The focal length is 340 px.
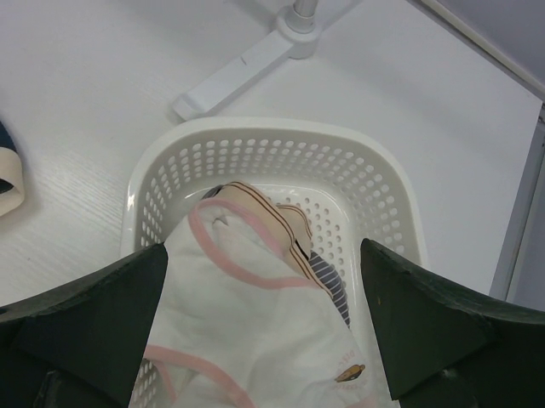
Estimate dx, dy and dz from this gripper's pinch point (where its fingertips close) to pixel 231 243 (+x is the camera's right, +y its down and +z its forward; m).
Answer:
(-0.024, 0.006, 0.079)

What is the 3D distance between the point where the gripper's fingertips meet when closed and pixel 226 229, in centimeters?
8.4

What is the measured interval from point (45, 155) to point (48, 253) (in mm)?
91

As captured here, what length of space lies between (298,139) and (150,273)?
19.7 centimetres

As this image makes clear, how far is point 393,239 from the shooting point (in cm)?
31.2

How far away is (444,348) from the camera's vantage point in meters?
0.076

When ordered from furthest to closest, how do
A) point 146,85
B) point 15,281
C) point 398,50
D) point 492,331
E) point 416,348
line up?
point 398,50 > point 146,85 > point 15,281 > point 416,348 > point 492,331

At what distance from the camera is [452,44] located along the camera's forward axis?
49.0 cm

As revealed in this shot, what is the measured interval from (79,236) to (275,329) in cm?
19.7

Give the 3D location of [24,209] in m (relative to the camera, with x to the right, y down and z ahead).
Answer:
(-0.219, 0.003, 0.291)

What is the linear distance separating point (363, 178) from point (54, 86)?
0.315 m

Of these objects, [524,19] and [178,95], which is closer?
[178,95]

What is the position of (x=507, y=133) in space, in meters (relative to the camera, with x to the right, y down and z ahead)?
(0.334, -0.104, 0.475)

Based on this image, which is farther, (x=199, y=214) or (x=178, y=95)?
(x=178, y=95)

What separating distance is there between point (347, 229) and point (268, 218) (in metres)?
0.139

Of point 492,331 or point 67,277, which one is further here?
point 67,277

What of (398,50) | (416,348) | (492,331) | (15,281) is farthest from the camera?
(398,50)

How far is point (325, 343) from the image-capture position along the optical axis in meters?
0.224

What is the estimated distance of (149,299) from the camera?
5.06 inches

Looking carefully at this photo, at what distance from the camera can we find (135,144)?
0.331 meters

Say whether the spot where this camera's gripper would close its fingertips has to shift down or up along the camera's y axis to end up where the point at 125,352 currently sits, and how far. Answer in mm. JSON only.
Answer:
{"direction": "down", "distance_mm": 28}

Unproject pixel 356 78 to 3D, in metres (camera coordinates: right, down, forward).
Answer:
(0.104, -0.162, 0.425)

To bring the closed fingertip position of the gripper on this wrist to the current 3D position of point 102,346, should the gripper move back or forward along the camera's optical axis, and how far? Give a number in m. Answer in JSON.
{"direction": "back", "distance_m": 0.056}

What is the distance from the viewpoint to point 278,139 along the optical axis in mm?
292

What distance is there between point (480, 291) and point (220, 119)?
361 millimetres

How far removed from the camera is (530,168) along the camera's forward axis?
18.97 inches

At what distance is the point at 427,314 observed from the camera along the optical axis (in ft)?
0.274
